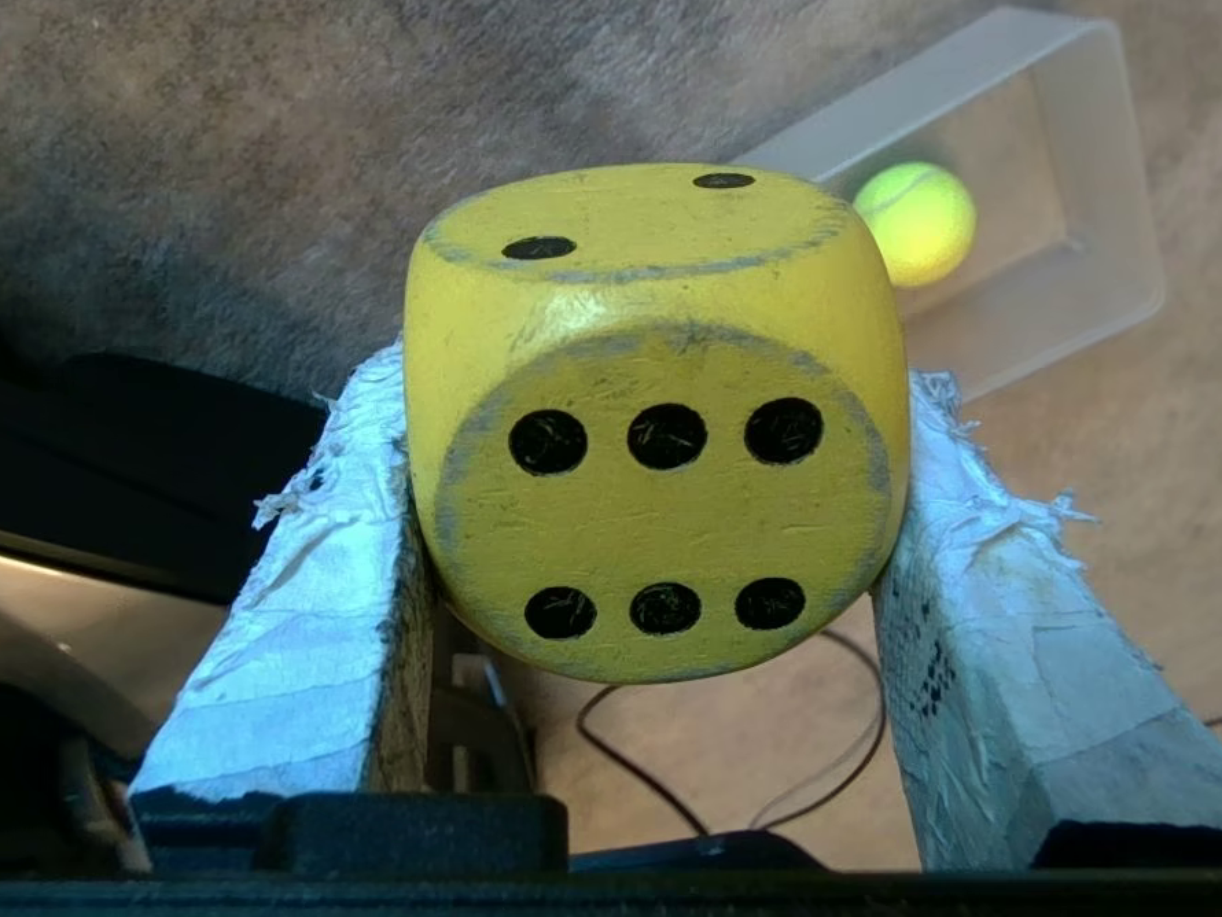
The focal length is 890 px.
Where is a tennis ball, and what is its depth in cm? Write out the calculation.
Location: (915, 223)
Edges: (895, 166), (950, 275)
Size in the image = √((950 − 895)² + (275 − 166)²) = 122 px
Physical size ≈ 6.7 cm
Depth = focal length × physical size / size in the image = 890 × 6.7 / 122 = 48.9 cm
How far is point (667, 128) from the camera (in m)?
0.47
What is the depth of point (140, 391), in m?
0.49
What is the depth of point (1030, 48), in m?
0.44
